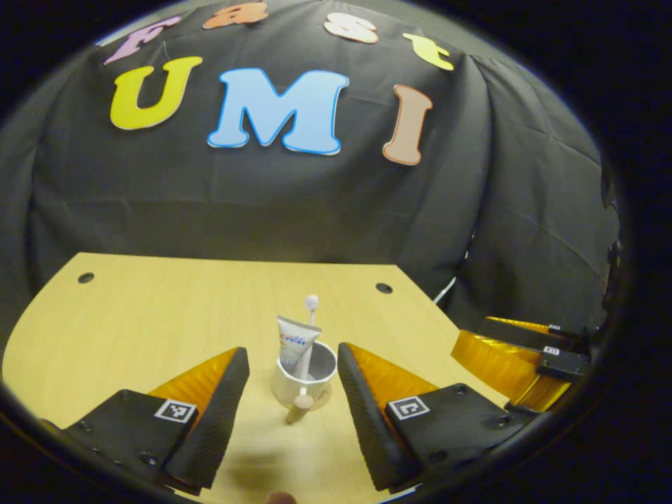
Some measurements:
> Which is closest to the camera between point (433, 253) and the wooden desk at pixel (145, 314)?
The wooden desk at pixel (145, 314).
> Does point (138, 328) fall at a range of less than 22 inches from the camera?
Yep.
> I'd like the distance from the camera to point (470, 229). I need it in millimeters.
Roughly 637 millimeters.
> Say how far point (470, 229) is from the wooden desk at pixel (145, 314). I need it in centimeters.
Roughly 87.7 centimeters.
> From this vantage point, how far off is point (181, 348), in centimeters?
Roughly 24.9 centimeters.
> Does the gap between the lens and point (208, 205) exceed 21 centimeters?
Yep.
